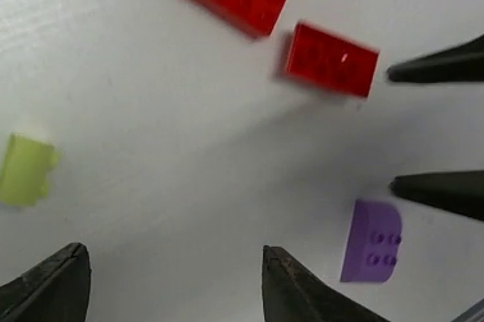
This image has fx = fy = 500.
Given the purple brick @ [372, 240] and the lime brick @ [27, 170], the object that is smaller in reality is the lime brick.
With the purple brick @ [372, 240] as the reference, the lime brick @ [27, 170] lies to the left in the picture.
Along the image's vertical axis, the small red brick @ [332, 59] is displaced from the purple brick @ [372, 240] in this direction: up.
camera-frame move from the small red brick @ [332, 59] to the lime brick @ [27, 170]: 0.166 m left, 0.075 m down and 0.079 m back
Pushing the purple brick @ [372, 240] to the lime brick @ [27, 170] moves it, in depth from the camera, closer
